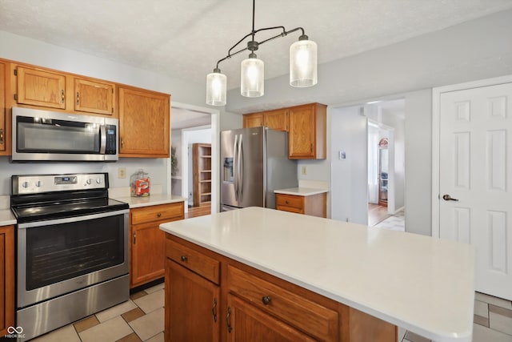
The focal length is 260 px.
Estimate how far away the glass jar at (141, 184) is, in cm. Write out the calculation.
Opposite edges: (140, 169), (140, 196)
Real size ≈ 32.3 cm
Size in pixels = 196 - 169 = 27 px
Distance from the camera = focal length × real size / size in pixels = 260 × 32.3 / 27 = 311.0 cm
